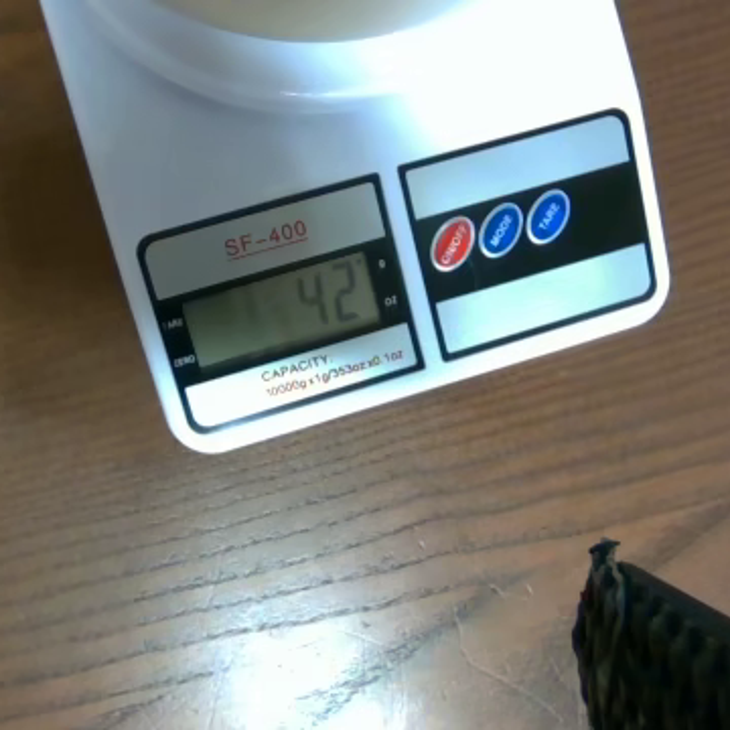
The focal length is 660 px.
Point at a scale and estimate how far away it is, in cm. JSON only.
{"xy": [378, 193], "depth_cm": 17.6}
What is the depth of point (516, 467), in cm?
20.2
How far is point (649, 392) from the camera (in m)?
0.205
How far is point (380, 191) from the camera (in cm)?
17.6
